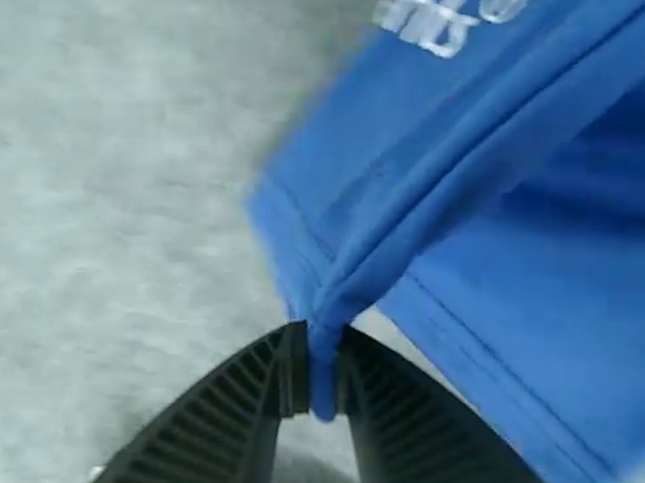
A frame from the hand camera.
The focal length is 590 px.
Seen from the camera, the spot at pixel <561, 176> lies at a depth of 18.3 centimetres.
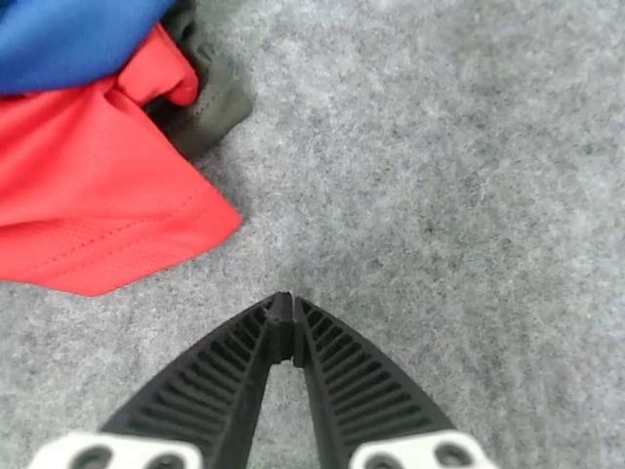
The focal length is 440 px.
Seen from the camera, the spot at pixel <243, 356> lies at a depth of 10.3 centimetres.
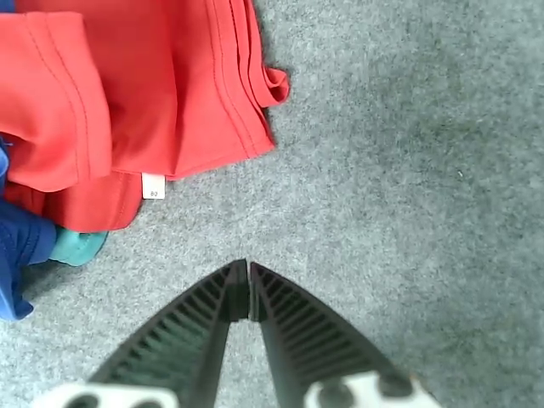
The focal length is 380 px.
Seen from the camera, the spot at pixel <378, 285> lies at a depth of 24.3 centimetres.
